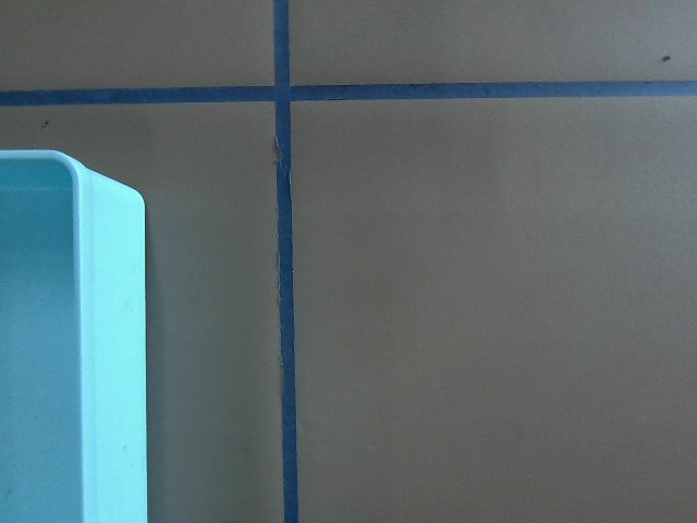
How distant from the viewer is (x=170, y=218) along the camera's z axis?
0.344 meters

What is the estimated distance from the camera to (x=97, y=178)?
0.258 m

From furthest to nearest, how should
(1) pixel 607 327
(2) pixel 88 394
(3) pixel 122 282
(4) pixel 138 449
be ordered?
(1) pixel 607 327
(4) pixel 138 449
(3) pixel 122 282
(2) pixel 88 394

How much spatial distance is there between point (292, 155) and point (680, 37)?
0.276 metres

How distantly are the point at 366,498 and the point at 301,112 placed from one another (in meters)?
0.272

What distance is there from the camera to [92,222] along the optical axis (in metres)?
0.252

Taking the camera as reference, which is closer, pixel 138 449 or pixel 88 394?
pixel 88 394

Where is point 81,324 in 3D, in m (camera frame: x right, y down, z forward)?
(-0.130, 0.031, 0.244)

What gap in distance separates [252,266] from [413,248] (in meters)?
0.111

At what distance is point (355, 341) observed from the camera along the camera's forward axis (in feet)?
1.146

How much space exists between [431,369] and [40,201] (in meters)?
0.290

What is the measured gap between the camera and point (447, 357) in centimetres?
35.0

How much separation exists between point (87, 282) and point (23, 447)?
180 mm

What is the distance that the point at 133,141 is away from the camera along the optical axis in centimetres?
34.1

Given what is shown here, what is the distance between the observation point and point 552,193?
345 millimetres

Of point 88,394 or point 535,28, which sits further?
point 535,28

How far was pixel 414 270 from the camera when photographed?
0.347m

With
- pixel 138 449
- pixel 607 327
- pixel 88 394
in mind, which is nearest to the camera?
pixel 88 394

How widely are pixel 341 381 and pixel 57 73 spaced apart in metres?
0.285

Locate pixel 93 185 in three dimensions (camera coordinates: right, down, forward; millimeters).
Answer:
(-128, -37, 251)

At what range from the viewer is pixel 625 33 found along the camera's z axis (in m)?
0.340

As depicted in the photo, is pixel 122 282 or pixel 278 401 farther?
pixel 278 401

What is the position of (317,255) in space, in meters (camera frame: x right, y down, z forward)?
(-0.022, -0.003, 0.346)
